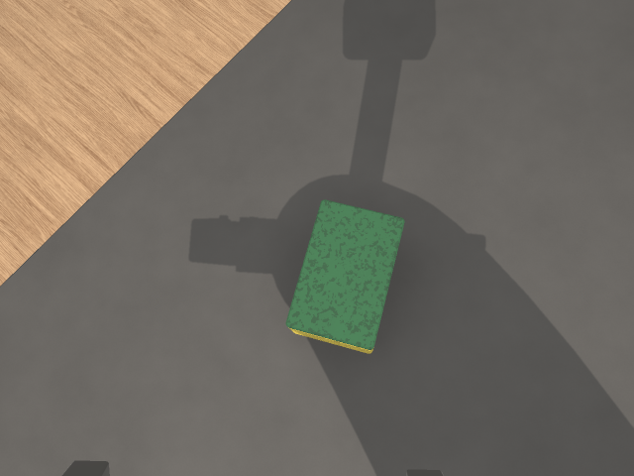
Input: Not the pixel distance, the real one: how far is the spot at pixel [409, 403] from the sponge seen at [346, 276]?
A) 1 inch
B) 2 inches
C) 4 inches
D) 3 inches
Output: C)
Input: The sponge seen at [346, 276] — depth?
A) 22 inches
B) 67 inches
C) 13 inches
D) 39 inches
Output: C)
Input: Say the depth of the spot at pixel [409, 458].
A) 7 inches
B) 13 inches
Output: B)
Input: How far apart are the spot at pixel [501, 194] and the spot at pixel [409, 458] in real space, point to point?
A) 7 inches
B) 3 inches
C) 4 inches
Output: A)
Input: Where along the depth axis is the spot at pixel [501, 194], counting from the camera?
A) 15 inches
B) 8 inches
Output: A)
